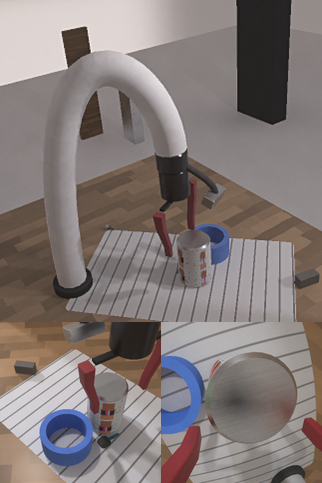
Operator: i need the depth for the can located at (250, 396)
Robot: It's 9.7 cm away.
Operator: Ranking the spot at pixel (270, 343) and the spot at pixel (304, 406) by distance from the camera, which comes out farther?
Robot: That's the spot at pixel (304, 406).
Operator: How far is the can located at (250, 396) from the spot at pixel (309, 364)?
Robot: Straight line: 17.8 cm.
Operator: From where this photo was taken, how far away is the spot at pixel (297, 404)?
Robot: It's roughly 23.7 cm from the lens.
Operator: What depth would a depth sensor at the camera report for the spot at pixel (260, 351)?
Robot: It's 19.5 cm away.
